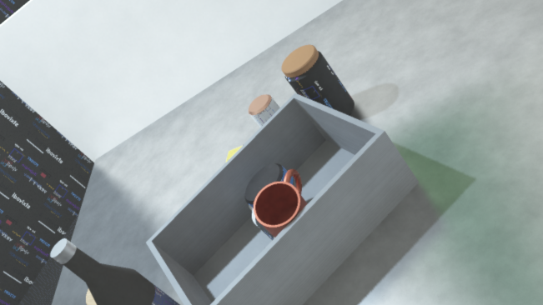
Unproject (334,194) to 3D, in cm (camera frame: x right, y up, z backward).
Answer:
(8.9, -6.0, -78.7)

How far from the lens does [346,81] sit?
116.7cm

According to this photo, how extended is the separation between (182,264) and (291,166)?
0.899 ft

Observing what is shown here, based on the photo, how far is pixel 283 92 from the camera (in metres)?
1.293

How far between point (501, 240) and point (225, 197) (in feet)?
1.565

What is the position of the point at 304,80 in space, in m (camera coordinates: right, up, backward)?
(0.061, 0.131, -1.009)

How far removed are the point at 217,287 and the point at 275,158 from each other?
0.256 metres

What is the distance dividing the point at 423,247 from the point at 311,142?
13.64 inches

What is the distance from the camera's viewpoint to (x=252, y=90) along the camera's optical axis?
4.558ft

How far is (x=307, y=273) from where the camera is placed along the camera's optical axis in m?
0.809

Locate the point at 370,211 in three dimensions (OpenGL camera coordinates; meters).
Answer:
(0.149, -0.089, -0.829)

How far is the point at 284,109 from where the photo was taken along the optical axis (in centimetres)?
100.1

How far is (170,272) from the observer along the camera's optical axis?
2.825 ft

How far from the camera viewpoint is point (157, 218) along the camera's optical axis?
1.237 meters

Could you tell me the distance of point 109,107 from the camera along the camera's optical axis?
5.184ft

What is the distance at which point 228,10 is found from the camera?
1430 mm

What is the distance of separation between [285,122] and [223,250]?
264 mm
